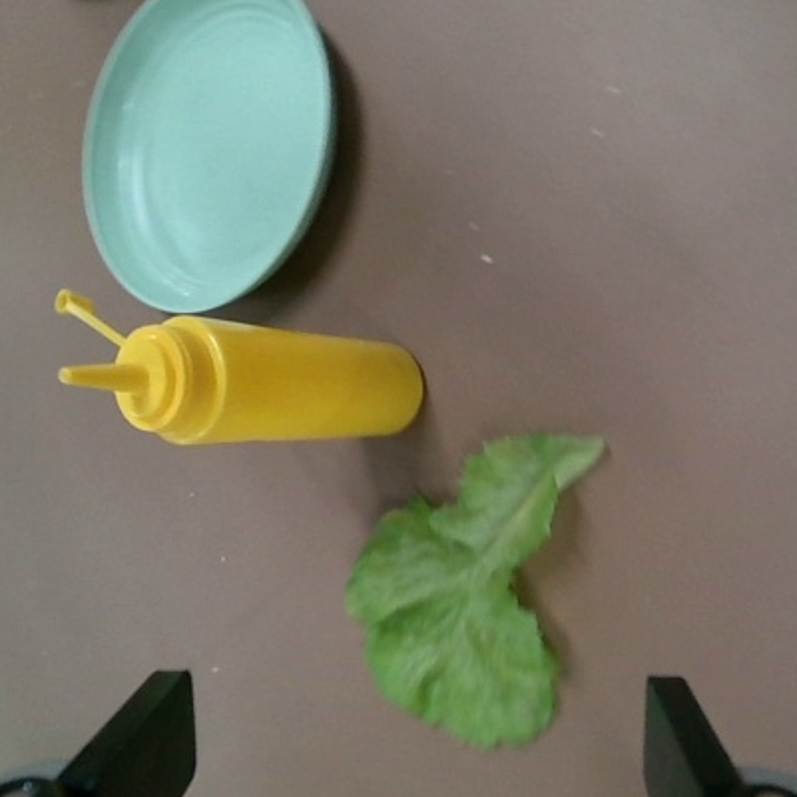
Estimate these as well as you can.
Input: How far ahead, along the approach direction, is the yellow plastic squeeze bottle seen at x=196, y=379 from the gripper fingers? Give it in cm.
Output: Approximately 11.2 centimetres.
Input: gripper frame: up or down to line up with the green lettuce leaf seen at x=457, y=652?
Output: Go down.
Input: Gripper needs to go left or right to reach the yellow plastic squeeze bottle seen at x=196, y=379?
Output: Pretty sure it's left.
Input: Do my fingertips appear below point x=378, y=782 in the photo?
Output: No.
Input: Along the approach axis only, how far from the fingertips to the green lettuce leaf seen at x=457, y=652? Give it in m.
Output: Looks like 0.200 metres.
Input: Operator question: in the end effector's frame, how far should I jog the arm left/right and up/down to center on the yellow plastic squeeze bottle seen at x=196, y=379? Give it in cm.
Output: It's 8.6 centimetres left and 5.8 centimetres up.
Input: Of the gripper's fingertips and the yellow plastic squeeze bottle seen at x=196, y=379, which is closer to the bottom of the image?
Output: The gripper's fingertips are closer to the bottom edge than the yellow plastic squeeze bottle seen at x=196, y=379.
